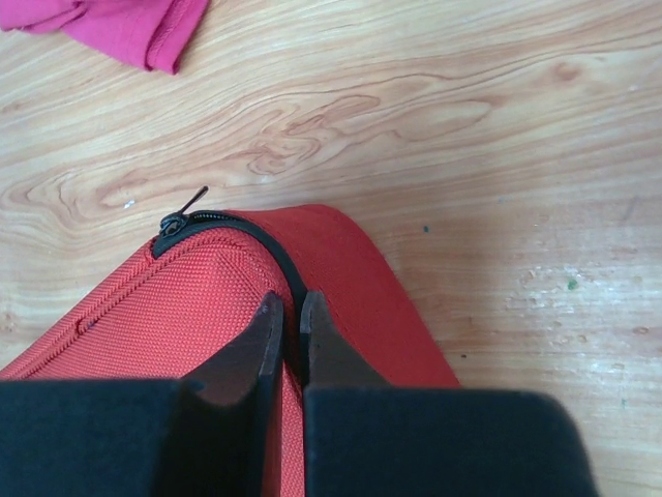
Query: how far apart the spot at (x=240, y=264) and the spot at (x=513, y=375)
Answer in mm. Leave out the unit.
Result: 139
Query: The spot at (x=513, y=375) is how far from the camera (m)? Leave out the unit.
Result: 0.207
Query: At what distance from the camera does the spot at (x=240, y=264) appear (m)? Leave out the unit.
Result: 0.147
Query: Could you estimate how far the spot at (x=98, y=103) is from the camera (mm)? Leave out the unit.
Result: 292
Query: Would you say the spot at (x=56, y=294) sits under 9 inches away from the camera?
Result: No
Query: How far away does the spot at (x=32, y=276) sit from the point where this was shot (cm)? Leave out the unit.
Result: 34.4
